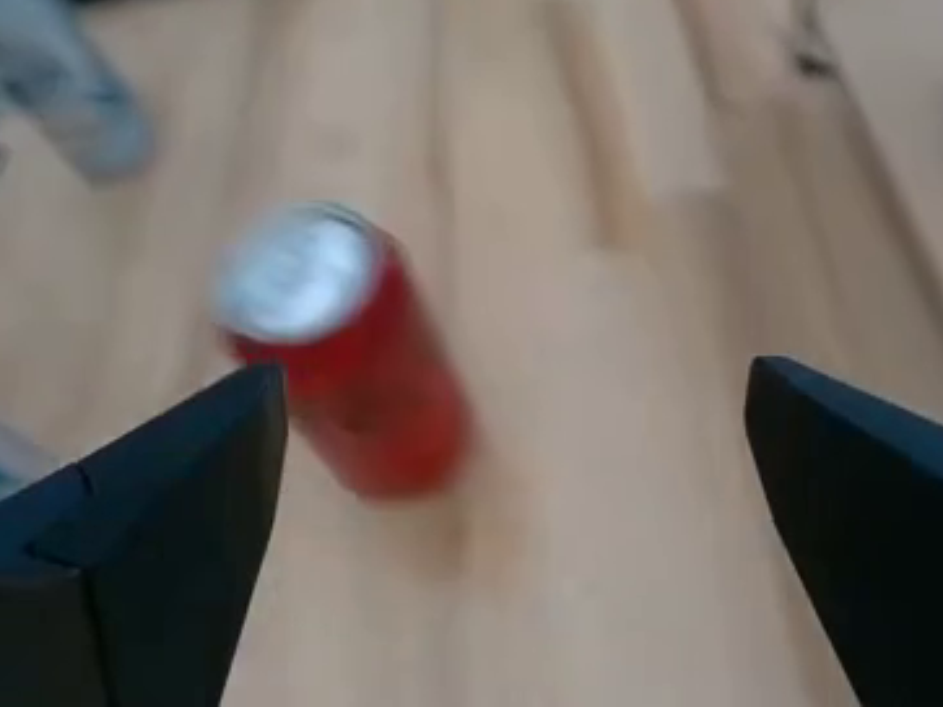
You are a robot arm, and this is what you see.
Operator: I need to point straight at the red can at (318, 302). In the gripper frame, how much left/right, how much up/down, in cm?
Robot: Shift 5 centimetres left and 5 centimetres down.
